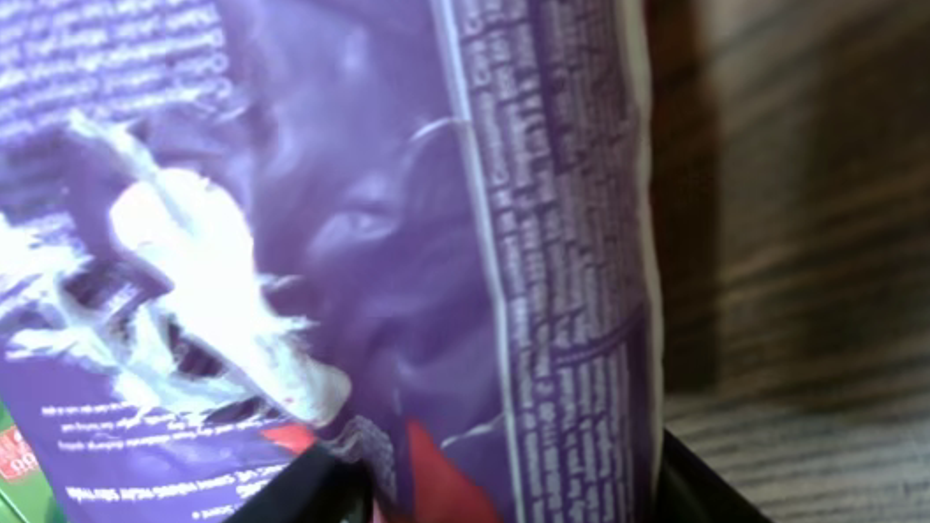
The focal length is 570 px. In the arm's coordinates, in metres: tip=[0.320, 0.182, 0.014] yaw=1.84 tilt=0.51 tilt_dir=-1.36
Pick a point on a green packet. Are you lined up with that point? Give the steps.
Green packet: pixel (4, 513)
Where the gripper would land: (497, 446)
Gap right in the image ≈ -0.165 m
Gap up in the image ≈ -0.083 m
Image right, in the arm's axes = (cos(yaw), sin(yaw)) = (cos(1.84), sin(1.84)) = (-0.266, 0.964)
Image up, in the arm's axes = (-sin(yaw), cos(yaw)) = (-0.964, -0.266)
Move = gap right × image right + gap up × image up = -0.165 × (-0.266, 0.964) + (-0.083) × (-0.964, -0.266) = (0.124, -0.137) m
New position = tip + move = (0.320, 0.182) + (0.124, -0.137) = (0.444, 0.045) m
Length of the move = √(0.124² + (-0.137)²) = 0.185 m
Lined up (within 0.02 m)? 0.185 ≥ 0.02, so no
